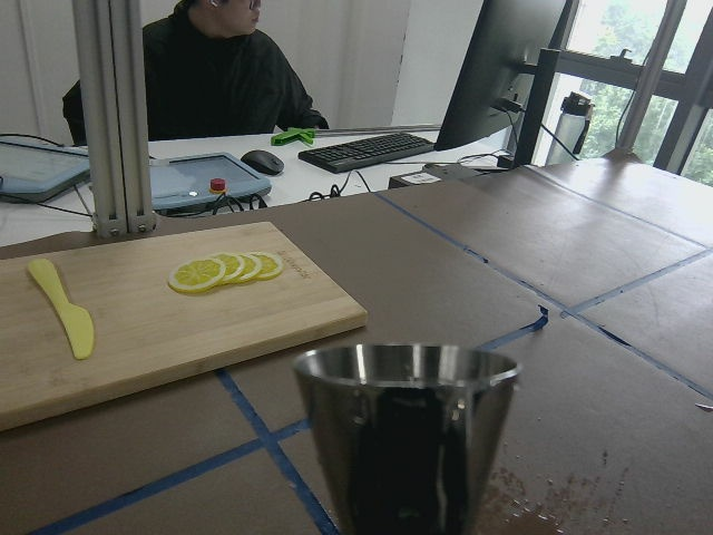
### Point (71, 486) — depth? Roughly is fine.
340 millimeters

### Point (202, 123) or point (166, 360), farther from camera?
point (202, 123)

### Depth reading at point (559, 493)? Roughly is fine.
381 millimeters

### Point (652, 386) vs point (344, 483): is the first one nearer the camera? (Y/N)
N

